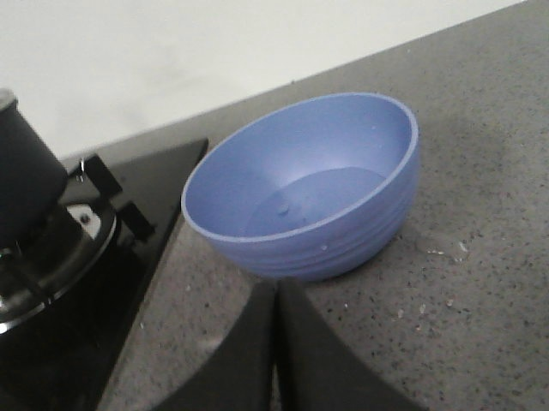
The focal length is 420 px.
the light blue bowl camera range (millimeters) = 326
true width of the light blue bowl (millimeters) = 122
